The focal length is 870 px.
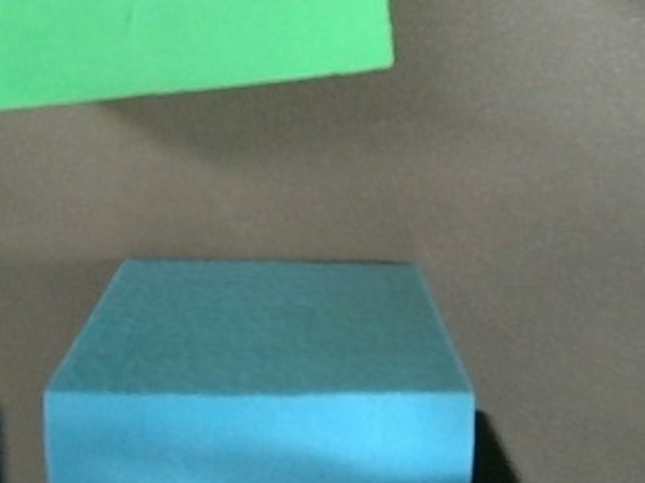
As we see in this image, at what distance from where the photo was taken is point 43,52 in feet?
0.344

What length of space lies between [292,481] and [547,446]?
0.275 ft

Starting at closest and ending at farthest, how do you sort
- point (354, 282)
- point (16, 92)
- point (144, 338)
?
1. point (16, 92)
2. point (144, 338)
3. point (354, 282)

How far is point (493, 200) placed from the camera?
173 millimetres

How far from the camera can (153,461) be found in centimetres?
12.1

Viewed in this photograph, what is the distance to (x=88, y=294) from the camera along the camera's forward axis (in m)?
0.176

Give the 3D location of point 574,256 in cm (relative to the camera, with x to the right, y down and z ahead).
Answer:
(5.0, 0.2, 17.7)

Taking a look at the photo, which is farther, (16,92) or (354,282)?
(354,282)

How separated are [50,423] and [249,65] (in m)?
0.056

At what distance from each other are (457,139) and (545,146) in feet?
0.056

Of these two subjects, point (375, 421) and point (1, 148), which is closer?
point (375, 421)

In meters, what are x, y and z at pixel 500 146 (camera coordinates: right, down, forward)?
(0.035, -0.019, 0.170)

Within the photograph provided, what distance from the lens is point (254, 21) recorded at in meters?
0.105

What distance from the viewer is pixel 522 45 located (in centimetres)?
16.5

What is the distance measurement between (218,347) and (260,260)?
0.043 m

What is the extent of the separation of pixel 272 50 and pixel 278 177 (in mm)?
66

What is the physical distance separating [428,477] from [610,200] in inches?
3.05

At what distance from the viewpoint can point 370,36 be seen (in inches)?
4.16

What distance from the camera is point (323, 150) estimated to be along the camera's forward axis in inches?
6.67

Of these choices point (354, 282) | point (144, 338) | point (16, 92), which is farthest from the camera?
point (354, 282)

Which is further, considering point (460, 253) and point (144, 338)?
point (460, 253)

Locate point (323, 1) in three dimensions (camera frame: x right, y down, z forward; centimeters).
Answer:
(0.0, -3.0, 10.4)

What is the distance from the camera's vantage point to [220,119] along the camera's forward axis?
0.547 ft
